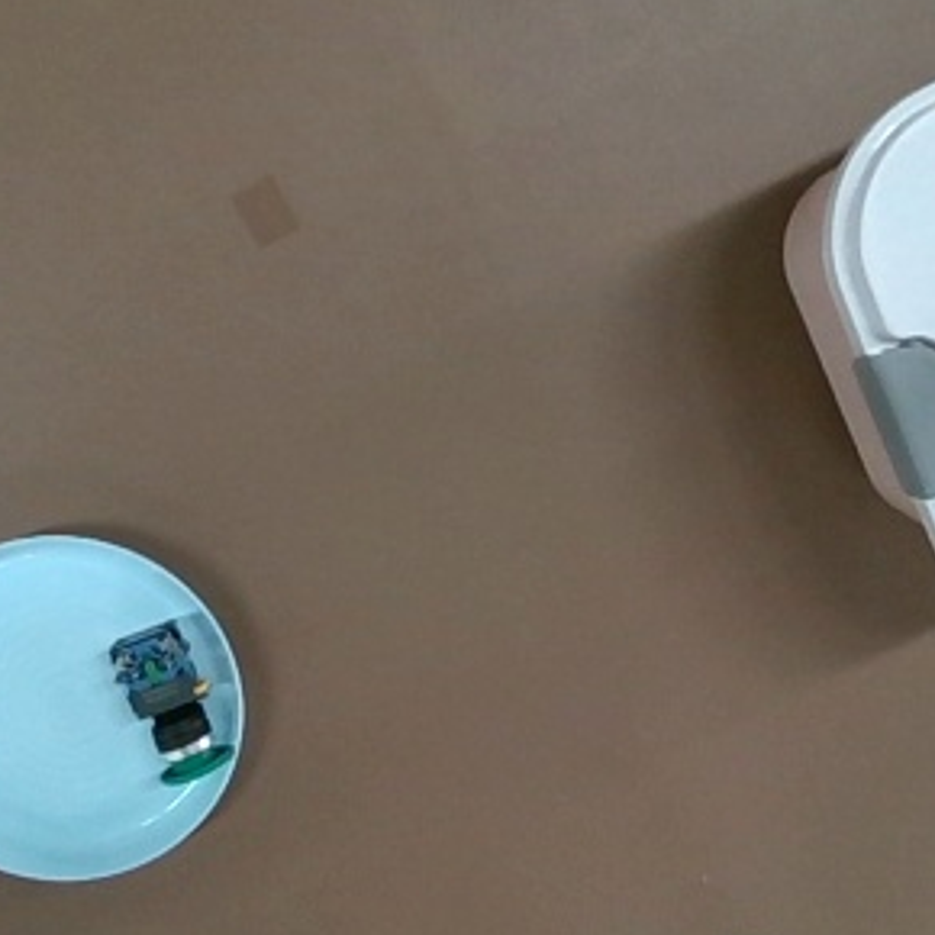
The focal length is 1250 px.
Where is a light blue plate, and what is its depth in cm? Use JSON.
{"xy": [17, 749], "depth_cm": 65.7}
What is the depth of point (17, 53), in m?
0.608
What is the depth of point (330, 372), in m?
0.642
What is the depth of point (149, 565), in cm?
63.4
